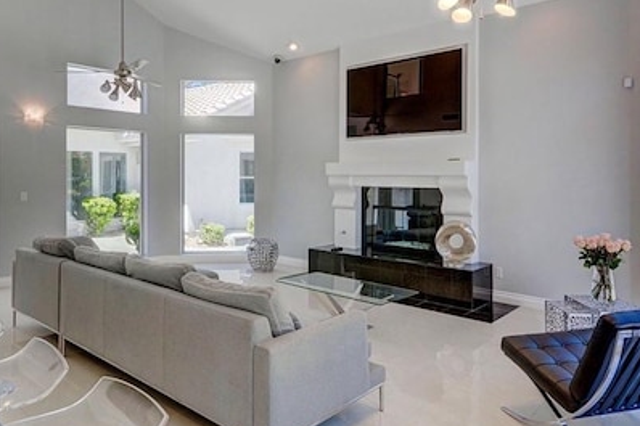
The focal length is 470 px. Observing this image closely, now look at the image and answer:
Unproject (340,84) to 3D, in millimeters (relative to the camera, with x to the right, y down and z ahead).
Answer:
(279, -1825, 6555)

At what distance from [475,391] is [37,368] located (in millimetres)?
2590

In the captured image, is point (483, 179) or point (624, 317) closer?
point (624, 317)

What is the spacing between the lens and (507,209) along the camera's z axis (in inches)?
212

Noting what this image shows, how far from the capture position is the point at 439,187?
5595 mm

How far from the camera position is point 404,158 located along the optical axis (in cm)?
598

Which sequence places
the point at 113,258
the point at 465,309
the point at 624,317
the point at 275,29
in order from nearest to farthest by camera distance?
the point at 624,317 → the point at 113,258 → the point at 465,309 → the point at 275,29

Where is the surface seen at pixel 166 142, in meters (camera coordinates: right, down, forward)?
(-2.39, -1.12, 7.24)

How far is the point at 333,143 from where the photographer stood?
690 cm

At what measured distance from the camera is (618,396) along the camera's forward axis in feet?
8.04

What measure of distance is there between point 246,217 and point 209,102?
1955 mm

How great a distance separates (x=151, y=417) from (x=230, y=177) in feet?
20.8

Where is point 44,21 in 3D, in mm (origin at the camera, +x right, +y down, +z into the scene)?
(-3560, -2475, 5823)

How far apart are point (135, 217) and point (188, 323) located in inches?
198

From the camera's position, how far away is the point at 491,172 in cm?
546

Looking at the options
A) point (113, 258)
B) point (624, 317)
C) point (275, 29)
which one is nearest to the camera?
point (624, 317)

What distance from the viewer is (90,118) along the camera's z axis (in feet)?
21.0

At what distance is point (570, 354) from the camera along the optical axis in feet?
9.48

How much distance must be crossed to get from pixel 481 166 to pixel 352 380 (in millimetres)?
3593

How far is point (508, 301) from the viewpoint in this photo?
17.7 feet

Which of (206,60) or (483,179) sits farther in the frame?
(206,60)

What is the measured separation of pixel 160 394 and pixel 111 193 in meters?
4.50

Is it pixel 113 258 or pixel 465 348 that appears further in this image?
pixel 465 348
